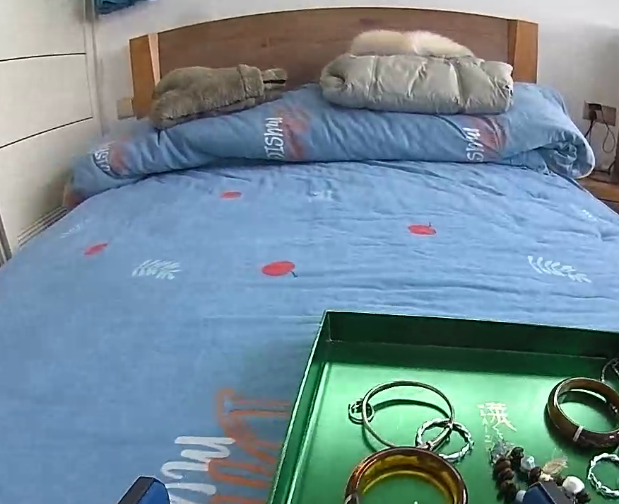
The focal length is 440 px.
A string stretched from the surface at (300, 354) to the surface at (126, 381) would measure 168 mm.
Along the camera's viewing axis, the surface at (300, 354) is 388 mm out.
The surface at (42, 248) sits 813 mm from the camera.
